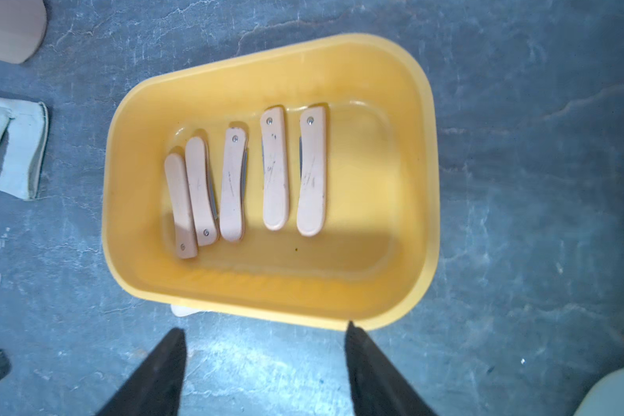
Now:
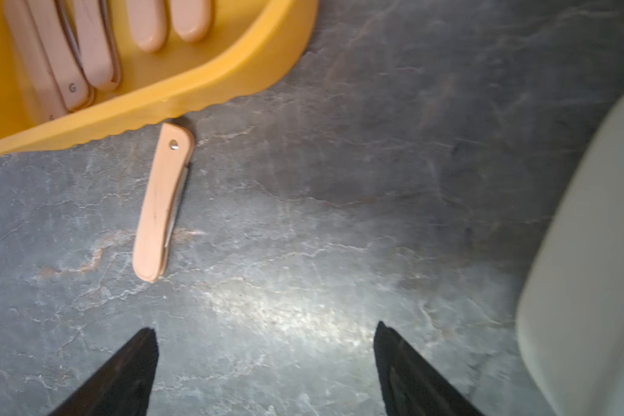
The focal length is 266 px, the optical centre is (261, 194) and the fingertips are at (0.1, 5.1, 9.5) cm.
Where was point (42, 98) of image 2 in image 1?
[178, 230]
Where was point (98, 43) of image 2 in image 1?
[235, 212]
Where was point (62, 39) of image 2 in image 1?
[206, 198]
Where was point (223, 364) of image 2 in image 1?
out of view
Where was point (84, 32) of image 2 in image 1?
[225, 201]
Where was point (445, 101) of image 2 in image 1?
[485, 333]
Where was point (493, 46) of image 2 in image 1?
[521, 309]
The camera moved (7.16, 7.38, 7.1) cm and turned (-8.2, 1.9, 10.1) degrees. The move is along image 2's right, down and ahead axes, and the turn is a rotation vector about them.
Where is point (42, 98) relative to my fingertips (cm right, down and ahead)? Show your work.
Match in image 1: (178, 230)
Lens distortion: small
Without the rotation = (178, 230) rotated by (8.2, -1.9, -10.1) degrees = (174, 207)
Disparity in x = 174 − 42 = 132 px
Pixels from centre = 174 − 261 = -87 px
Depth = (focal length × move right − pixels from centre × move ahead) ÷ disparity = (266 × 7.16 − (-87) × 7.1) ÷ 132 = (1904.56 − (-617.7)) ÷ 132 = 2522.26 ÷ 132 = 19.1 cm
Right of the camera ≈ -15.8 cm
Down from the camera ≈ -6.4 cm
From the fingertips = (right, down, depth) − fingertips = (-15.8, -6.4, 19.1) − (0.1, 5.1, 9.5) = (-15.9, -11.5, 9.6) cm
Between the fingers? no
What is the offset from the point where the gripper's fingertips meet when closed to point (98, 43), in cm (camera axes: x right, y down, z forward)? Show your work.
Match in image 1: (235, 212)
Lens distortion: small, but non-square pixels can throw off triangulation
Estimated depth ≈ 16.8 cm
Right of the camera ≈ -10.3 cm
Down from the camera ≈ -8.9 cm
From the fingertips = (right, down, depth) − fingertips = (-10.3, -8.9, 16.8) − (0.1, 5.1, 9.5) = (-10.4, -14.0, 7.3) cm
Between the fingers? no
